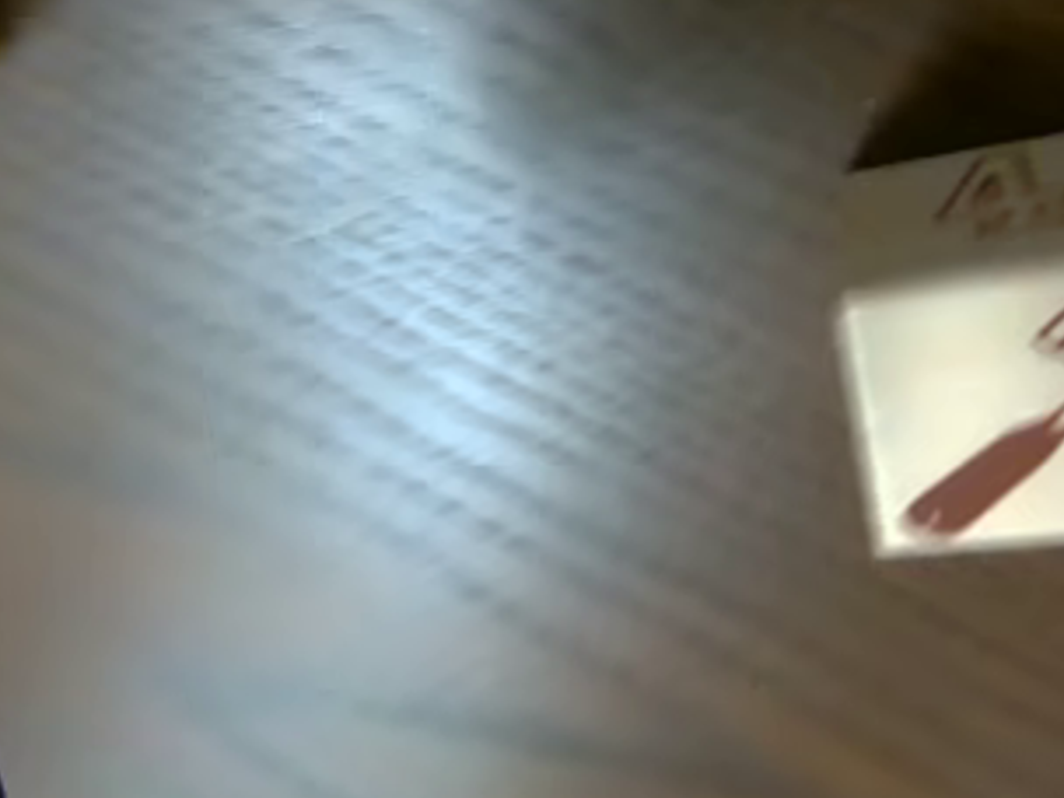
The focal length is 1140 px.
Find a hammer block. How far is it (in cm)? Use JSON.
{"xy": [1034, 320], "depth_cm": 9.6}
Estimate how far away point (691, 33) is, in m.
0.118
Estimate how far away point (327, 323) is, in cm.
14.9
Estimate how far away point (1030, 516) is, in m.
0.105
